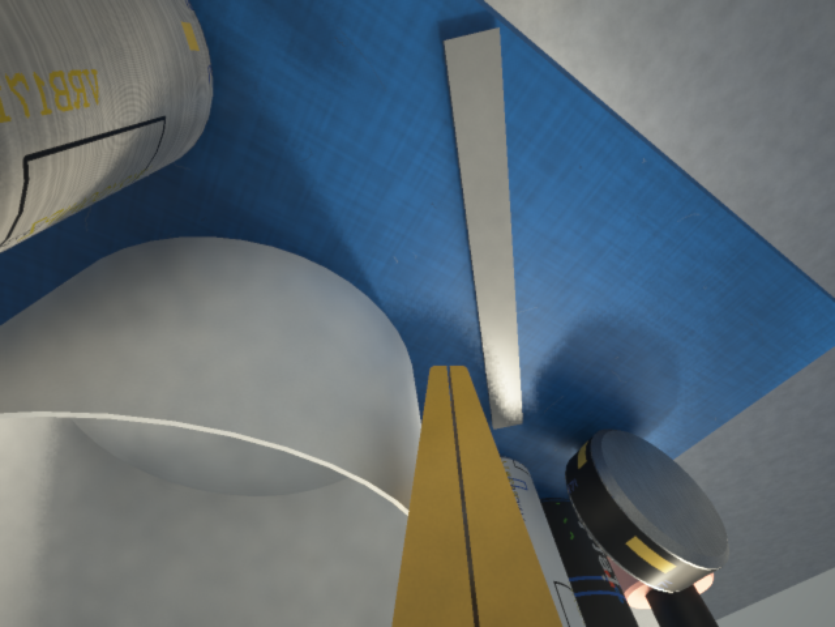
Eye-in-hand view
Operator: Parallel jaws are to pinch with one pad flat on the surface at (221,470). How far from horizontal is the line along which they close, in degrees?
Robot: 90 deg
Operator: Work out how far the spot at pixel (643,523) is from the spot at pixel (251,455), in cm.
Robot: 22 cm
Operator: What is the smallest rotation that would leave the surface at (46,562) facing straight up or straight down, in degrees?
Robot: 89 deg
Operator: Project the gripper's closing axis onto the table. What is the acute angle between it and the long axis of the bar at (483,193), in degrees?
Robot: 79 deg
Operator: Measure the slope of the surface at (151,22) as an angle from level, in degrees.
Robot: 90 deg
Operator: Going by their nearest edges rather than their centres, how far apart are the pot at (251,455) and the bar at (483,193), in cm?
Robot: 4 cm
